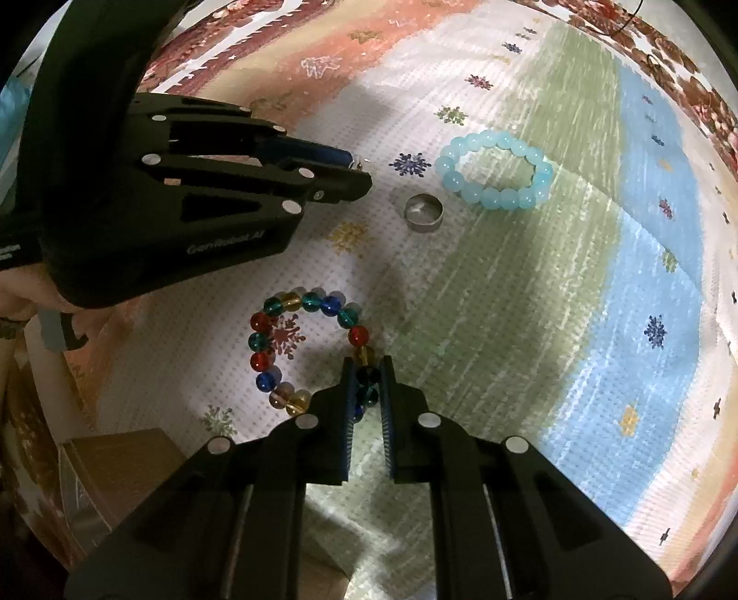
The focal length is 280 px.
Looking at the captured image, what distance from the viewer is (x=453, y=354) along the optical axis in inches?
4.78

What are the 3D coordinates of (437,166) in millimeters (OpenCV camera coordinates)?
(39, -75, 147)

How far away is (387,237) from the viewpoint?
0.453 ft

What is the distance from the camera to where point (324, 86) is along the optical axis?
0.583 feet

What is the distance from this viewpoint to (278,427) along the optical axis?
0.07 metres

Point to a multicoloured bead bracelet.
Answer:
(304, 350)

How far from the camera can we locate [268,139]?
0.11m

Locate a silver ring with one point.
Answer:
[422,213]

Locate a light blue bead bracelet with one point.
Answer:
(496,170)

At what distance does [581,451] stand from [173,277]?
18.6 cm

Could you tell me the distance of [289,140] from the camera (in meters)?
0.12

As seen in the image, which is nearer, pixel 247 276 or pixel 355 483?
pixel 355 483

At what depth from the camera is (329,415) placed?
0.08 metres

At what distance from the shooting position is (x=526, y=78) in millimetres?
166

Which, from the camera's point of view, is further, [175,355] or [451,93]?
[451,93]

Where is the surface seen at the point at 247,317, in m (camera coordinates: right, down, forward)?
(-0.061, 0.009, 0.133)

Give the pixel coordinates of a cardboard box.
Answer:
[120,466]

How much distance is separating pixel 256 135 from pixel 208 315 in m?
0.10

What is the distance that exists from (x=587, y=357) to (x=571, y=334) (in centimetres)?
1.6

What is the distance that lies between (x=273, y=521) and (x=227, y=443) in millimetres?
30

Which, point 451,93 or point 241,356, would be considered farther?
point 451,93
